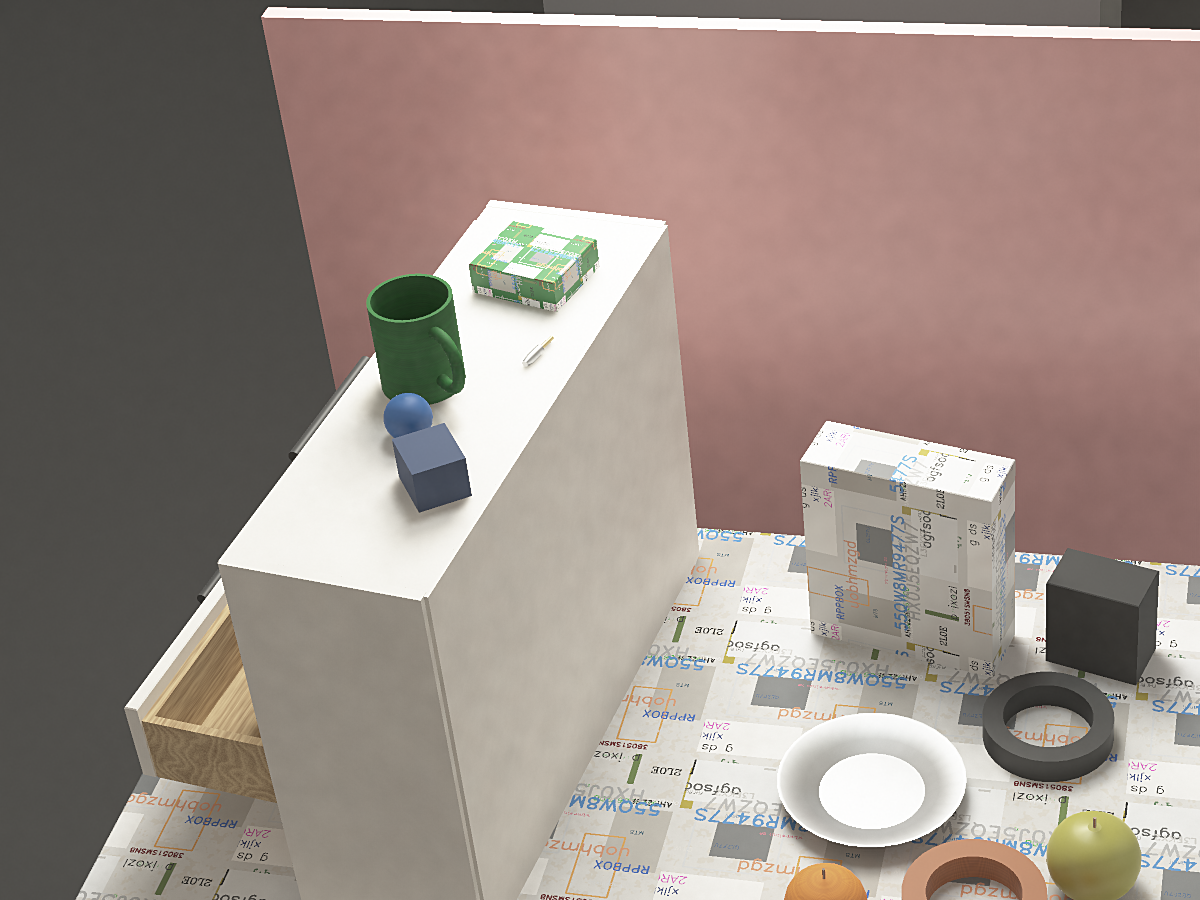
Estimate the true distance between the mug at <416, 337> and the box at <1101, 616>. Give it in m. Number only. -> 0.65
the depth at the mug at <416, 337>? Give it in m. Number only. -> 1.94
I want the depth gap: how far behind the plug at <536, 352> is point <118, 725>? Give it in m. Number only. -> 1.40
